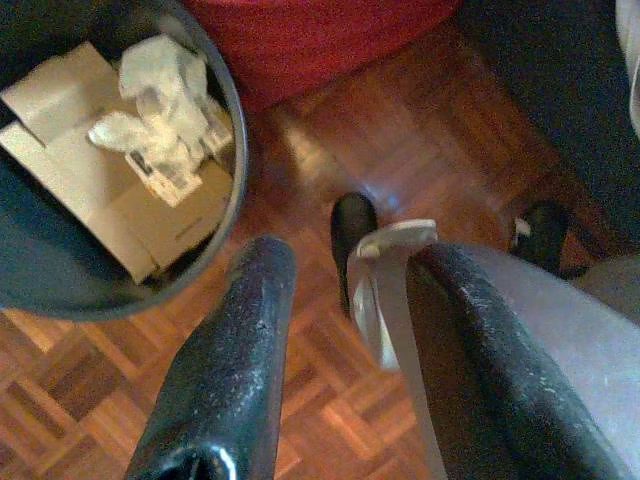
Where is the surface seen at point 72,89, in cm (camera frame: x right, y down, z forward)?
(-24.9, -15.2, 39.9)

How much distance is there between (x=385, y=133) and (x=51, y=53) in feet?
1.35

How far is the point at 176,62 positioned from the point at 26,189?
0.710 ft

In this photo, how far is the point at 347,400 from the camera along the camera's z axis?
64.0 centimetres

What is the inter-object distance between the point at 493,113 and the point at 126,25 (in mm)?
484

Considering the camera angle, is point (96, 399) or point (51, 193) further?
point (96, 399)

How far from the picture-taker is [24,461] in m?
0.67

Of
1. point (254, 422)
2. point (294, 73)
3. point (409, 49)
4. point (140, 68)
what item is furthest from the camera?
point (409, 49)

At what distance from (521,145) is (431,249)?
0.58 metres

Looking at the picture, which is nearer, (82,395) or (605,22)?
(605,22)

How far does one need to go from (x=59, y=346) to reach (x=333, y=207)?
19.31 inches

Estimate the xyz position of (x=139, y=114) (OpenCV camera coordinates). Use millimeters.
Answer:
(-195, -135, 428)

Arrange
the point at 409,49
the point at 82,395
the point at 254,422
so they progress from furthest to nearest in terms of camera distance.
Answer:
the point at 82,395
the point at 409,49
the point at 254,422

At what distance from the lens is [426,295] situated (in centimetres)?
8.9

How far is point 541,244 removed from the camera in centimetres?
58.7

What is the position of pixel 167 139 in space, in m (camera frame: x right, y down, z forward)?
(-0.166, -0.109, 0.433)

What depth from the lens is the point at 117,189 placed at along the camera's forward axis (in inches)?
17.71

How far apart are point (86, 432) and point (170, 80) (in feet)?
1.96

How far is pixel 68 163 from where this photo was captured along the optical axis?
416mm

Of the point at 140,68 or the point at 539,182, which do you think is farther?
the point at 539,182

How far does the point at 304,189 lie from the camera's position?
0.61 meters

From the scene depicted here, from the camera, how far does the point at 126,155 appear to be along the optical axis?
44.2 centimetres

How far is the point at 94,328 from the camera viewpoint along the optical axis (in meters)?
0.63
